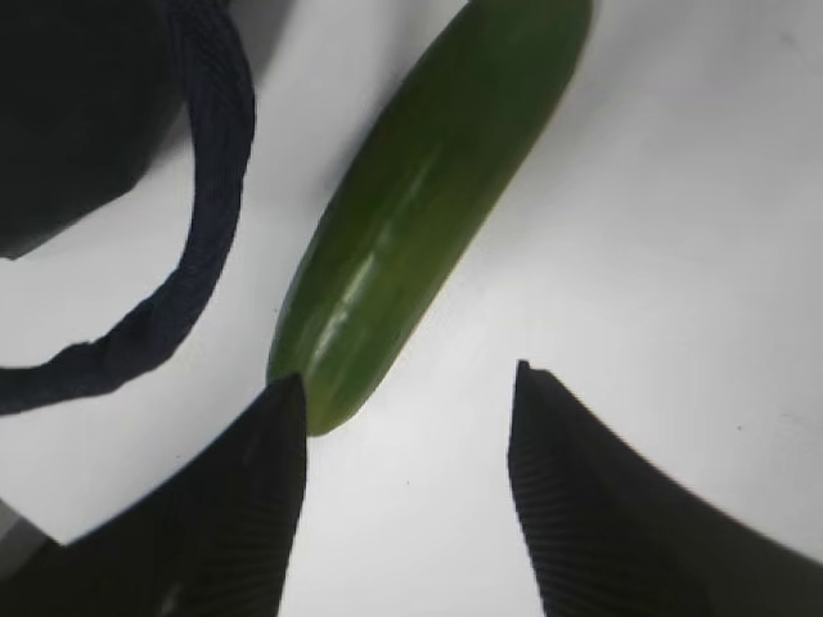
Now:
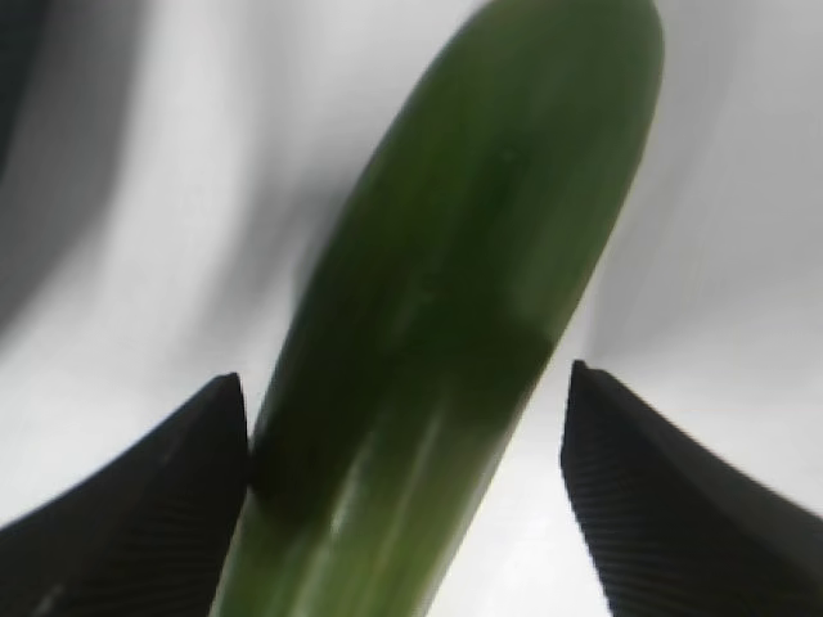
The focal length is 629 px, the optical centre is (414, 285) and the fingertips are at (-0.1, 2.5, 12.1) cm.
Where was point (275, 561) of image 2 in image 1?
[332, 270]
